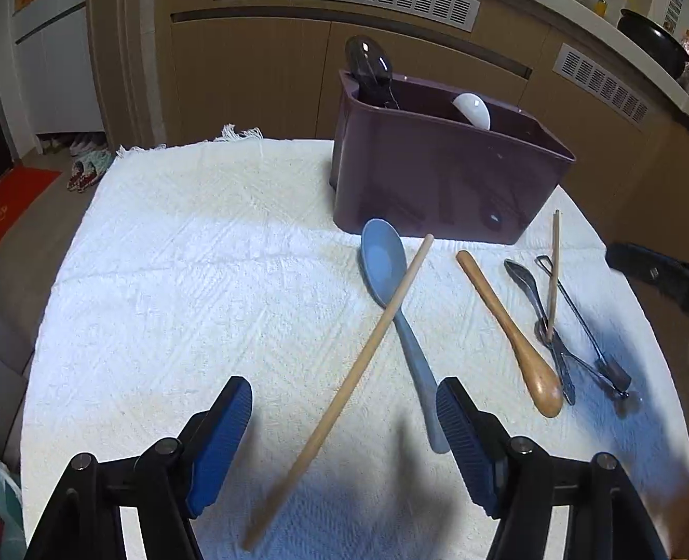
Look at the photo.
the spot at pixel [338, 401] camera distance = 164 millimetres
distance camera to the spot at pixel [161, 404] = 145 millimetres
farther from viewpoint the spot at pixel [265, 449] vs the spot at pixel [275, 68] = The spot at pixel [275, 68]
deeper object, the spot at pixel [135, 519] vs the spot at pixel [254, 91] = The spot at pixel [254, 91]
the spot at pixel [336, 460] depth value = 144 millimetres
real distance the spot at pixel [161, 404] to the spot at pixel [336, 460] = 99 millimetres
